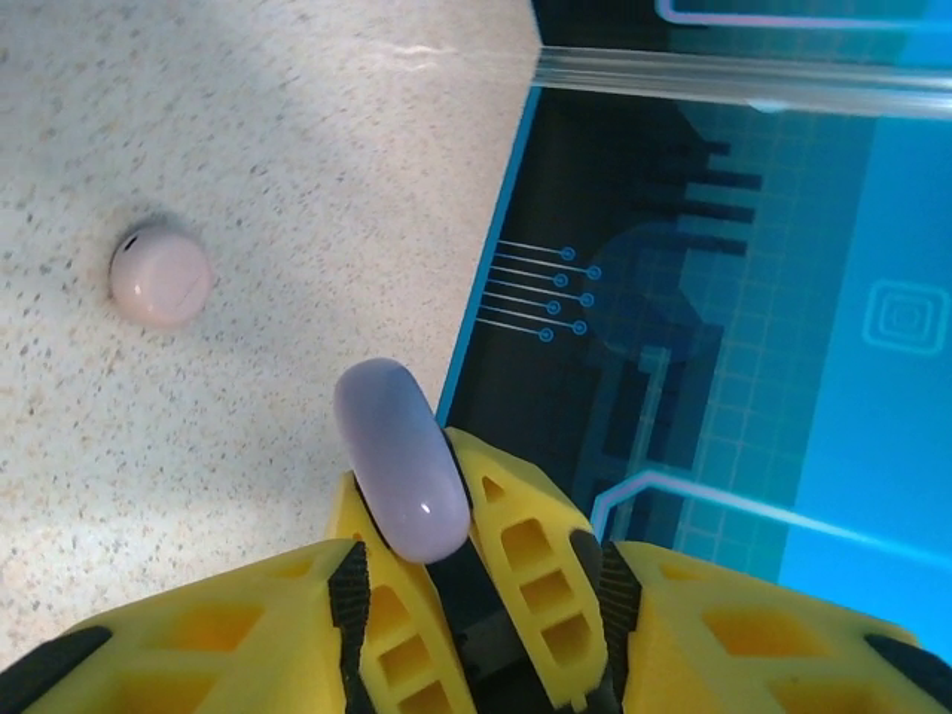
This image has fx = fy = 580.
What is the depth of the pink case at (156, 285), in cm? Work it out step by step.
True size ≈ 4.8 cm
Opposite edges: (144, 323), (176, 225)
Size in pixels = √((176 - 144)² + (323 - 225)²) = 103 px
Depth = focal length × true size / size in pixels = 580 × 4.8 / 103 = 27.0 cm
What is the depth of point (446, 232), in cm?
60.2
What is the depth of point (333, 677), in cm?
7.7
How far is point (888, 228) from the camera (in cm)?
64.8
